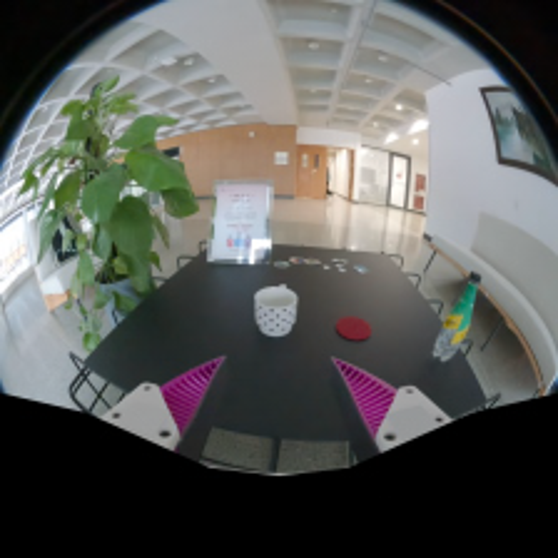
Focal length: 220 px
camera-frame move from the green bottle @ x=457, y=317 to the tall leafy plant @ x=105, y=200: 78 centimetres left, 27 centimetres up and 5 centimetres forward
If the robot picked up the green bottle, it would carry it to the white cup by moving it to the left in the frame.
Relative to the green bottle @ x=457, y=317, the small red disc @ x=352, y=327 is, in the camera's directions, 19 centimetres left, 4 centimetres down and 17 centimetres forward.
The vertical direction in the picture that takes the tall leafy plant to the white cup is down.
